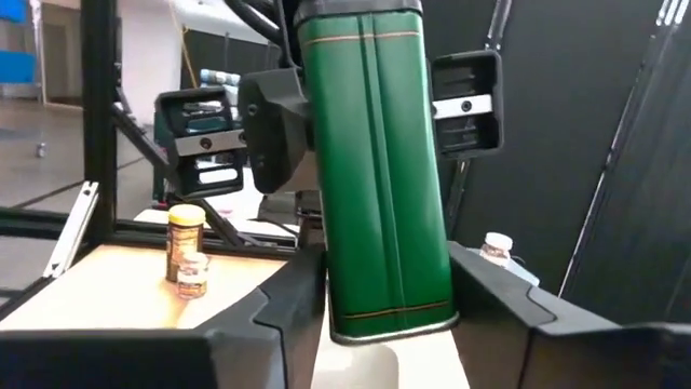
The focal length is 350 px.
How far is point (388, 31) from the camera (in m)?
0.087
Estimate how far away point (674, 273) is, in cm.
149.6
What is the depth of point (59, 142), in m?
3.553
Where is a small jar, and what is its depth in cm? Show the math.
Pixel: (192, 270)
Edge pixels: (191, 299), (194, 252)
Size in pixels = sqrt((194 - 191)^2 + (299 - 252)^2) = 47 px
True size ≈ 6.4 cm
Depth = focal length * true size / size in pixels = 350 * 6.4 / 47 = 47.7 cm
